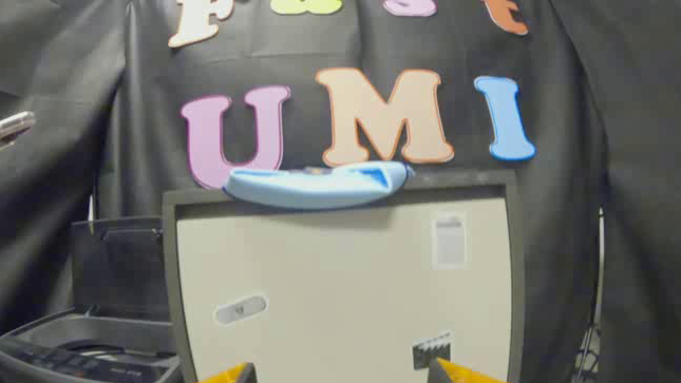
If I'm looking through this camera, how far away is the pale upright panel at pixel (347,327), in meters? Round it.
0.27 meters
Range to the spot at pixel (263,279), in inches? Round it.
11 inches
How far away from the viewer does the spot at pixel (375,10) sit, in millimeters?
898 millimeters
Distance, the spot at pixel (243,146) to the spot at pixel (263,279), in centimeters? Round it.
63 centimeters
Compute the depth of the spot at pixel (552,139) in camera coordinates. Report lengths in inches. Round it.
34 inches
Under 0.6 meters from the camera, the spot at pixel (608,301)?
no
